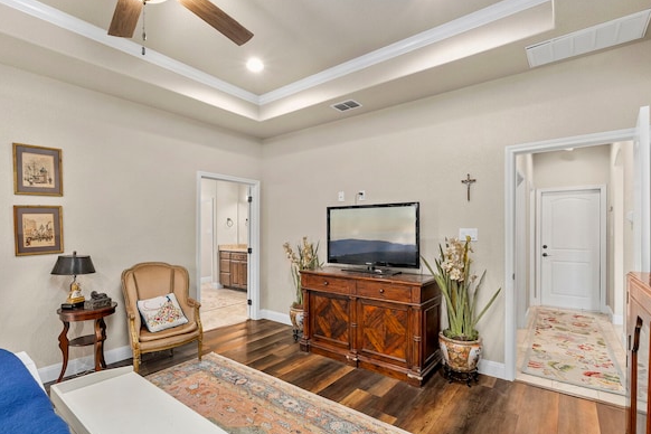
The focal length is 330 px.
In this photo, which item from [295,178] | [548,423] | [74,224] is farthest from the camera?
[295,178]

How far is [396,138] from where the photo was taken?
3.74 meters

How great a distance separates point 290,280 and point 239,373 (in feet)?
5.73

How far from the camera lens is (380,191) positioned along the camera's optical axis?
384cm

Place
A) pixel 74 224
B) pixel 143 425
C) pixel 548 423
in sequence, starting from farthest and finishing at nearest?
pixel 74 224 > pixel 548 423 > pixel 143 425

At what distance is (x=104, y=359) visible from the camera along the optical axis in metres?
3.15

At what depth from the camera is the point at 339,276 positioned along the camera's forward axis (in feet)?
11.1

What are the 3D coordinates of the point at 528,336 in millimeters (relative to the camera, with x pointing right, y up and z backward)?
(2546, -1502, -4190)

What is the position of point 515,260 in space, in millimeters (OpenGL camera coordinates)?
(1764, -406, -3120)

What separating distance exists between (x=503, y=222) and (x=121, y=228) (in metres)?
3.79

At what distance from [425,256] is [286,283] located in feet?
6.82

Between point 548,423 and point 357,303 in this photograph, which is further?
point 357,303

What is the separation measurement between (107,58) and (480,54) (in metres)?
3.06

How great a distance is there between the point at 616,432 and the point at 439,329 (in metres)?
1.38

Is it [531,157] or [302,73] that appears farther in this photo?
[531,157]

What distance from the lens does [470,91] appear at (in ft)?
10.7

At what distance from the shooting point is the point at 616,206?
4.76 metres

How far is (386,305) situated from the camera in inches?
121

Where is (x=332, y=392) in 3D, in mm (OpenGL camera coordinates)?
(59, -1468, -2743)

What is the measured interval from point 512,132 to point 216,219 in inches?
249

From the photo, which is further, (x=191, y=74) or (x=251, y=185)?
(x=251, y=185)

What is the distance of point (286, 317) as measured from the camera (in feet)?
15.3

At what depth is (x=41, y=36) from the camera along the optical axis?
7.99 feet
